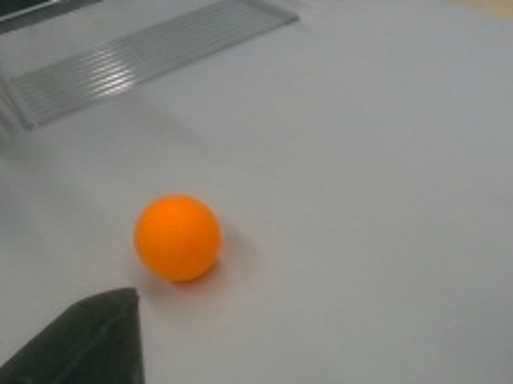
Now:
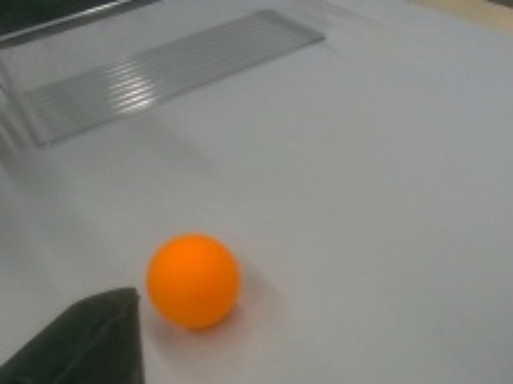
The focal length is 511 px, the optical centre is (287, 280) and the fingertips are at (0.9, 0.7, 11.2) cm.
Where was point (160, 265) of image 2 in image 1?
[147, 222]
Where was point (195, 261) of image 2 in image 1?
[180, 219]
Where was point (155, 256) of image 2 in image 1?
[142, 214]
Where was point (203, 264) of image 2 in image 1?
[187, 222]
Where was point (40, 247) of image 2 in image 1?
[37, 219]
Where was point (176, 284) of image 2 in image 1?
[162, 240]
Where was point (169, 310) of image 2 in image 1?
[156, 264]
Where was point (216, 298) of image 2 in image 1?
[200, 254]
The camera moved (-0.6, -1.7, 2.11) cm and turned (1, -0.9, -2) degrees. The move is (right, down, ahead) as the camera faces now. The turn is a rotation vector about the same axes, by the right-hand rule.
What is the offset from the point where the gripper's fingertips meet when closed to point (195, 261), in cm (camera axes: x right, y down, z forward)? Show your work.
In image 1: (180, 219)
Lens distortion: small
Corrected for the turn = (180, 219) rotated by (-1, 0.9, 2) degrees = (191, 225)
Shift in y = 225 − 261 = -36 px
Pixels from centre = 225 − 280 = -55 px
Depth = (focal length × move down − pixels from centre × move ahead) ÷ shift = (511 × (-1.7) − (-55) × 2.11) ÷ (-36) = (-868.7 − (-116.05)) ÷ (-36) = -752.65 ÷ (-36) = 20.9 cm
Right of the camera = (x − centre x) × depth ÷ focal length = (195 − 287) × 20.9 ÷ 511 = -3.8 cm
Down from the camera = (y − centre y) × depth ÷ focal length = (261 − 280) × 20.9 ÷ 511 = -0.8 cm
Offset = (right, down, depth) − fingertips = (-3.8, -0.8, 20.9) − (0.9, 0.7, 11.2) = (-4.7, -1.5, 9.7) cm
If I closed now, would that point be between the fingertips? no
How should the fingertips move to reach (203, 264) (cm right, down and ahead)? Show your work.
In image 1: (187, 222)
Lens distortion: small
Corrected for the turn = (187, 222) rotated by (-1, 0.9, 2) degrees = (197, 228)
Shift in y = 228 − 264 = -36 px
Pixels from centre = 228 − 280 = -52 px
Depth = (focal length × move down − pixels from centre × move ahead) ÷ shift = (511 × (-1.7) − (-52) × 2.11) ÷ (-36) = (-868.7 − (-109.72)) ÷ (-36) = -758.98 ÷ (-36) = 21.1 cm
Right of the camera = (x − centre x) × depth ÷ focal length = (203 − 287) × 21.1 ÷ 511 = -3.5 cm
Down from the camera = (y − centre y) × depth ÷ focal length = (264 − 280) × 21.1 ÷ 511 = -0.7 cm
Offset = (right, down, depth) − fingertips = (-3.5, -0.7, 21.1) − (0.9, 0.7, 11.2) = (-4.4, -1.4, 9.9) cm
If I closed now, would that point be between the fingertips? no
